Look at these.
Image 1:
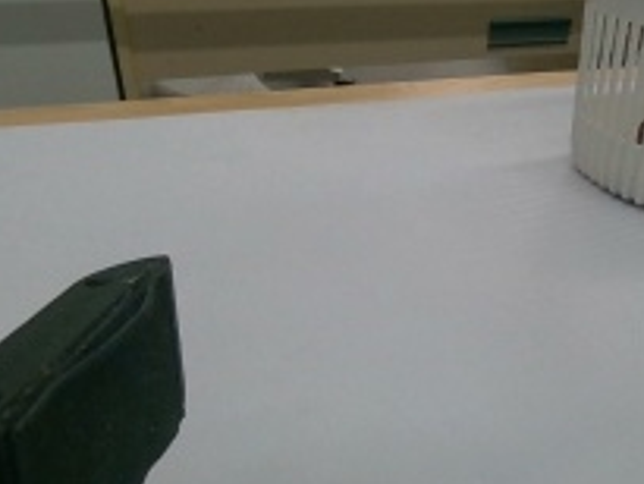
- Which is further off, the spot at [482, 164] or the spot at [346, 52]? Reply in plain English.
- The spot at [346, 52] is more distant.
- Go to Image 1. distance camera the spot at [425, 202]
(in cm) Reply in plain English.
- Roughly 31.7 centimetres from the viewpoint.
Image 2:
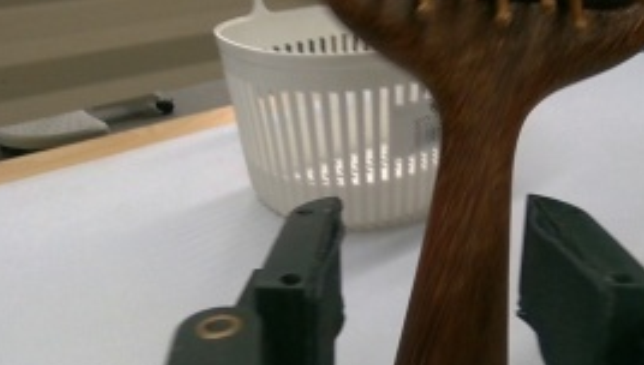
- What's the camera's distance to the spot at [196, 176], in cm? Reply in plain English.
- It's about 36.8 centimetres away.
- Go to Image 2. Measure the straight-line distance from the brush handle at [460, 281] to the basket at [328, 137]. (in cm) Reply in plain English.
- 18.1 centimetres or so.
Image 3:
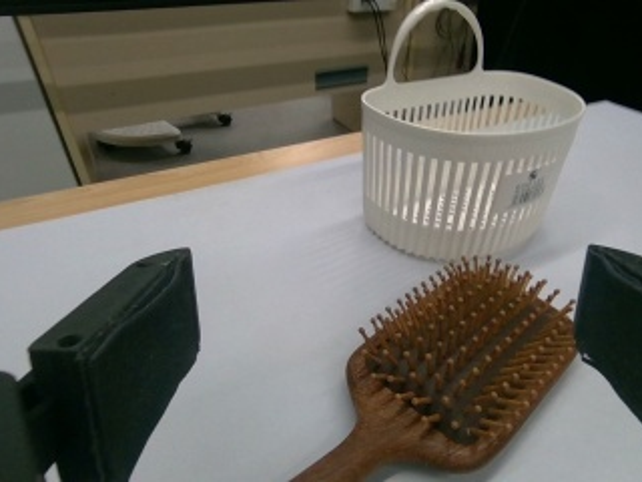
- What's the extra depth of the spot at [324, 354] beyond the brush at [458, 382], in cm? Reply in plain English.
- Roughly 4.6 centimetres.
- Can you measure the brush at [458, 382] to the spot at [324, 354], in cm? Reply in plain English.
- Approximately 7.8 centimetres.
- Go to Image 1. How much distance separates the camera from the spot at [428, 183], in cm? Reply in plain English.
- Close to 33.4 centimetres.
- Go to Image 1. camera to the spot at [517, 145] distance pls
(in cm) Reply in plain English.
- 37.4 centimetres from the camera.
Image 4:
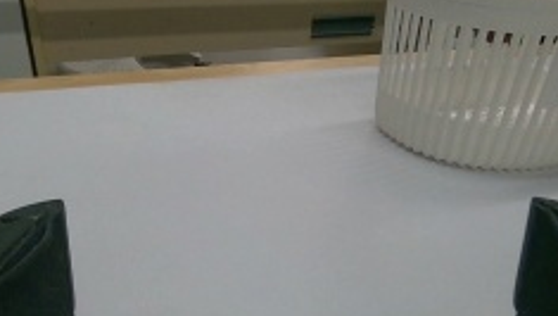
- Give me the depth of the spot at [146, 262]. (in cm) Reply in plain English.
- I'd estimate 22.2 centimetres.
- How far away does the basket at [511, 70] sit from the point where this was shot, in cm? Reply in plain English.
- Somewhere near 28.6 centimetres.
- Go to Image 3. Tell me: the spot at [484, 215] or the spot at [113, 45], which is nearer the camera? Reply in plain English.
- The spot at [484, 215], I think.
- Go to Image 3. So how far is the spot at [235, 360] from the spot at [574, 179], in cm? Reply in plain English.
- approx 36.6 centimetres
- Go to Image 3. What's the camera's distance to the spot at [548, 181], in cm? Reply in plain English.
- The camera is 29.1 centimetres from the spot at [548, 181].
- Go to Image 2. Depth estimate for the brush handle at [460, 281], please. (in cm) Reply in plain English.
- Maybe 8.8 centimetres.
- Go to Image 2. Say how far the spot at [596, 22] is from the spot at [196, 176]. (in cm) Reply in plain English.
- The distance is about 30.9 centimetres.
